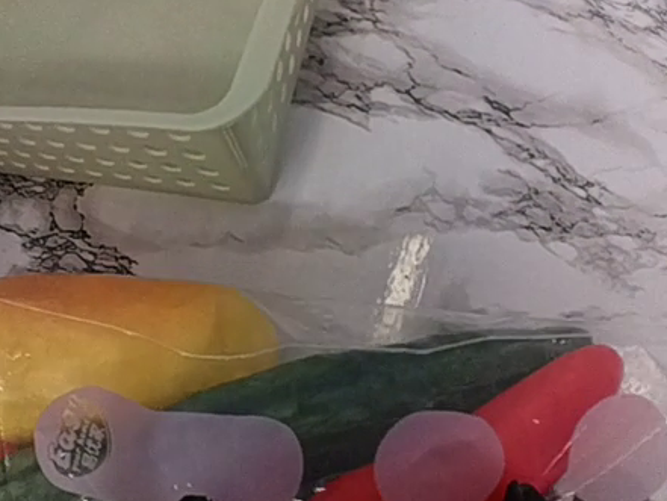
Taking depth into account, pixel (x=643, y=288) and pixel (x=617, y=456) are 5.0 inches apart.
Straight-line distance, pixel (x=309, y=462) to pixel (x=401, y=463): 0.7 inches.
From where the picture was taken, pixel (x=401, y=463) is about 3.7 inches away.
The image puts pixel (x=309, y=462) at a depth of 3.9 inches.
The segment joining pixel (x=586, y=285) and pixel (x=167, y=43) has a length of 9.1 inches.
Pixel (x=617, y=456) has a depth from the camera of 3.8 inches.
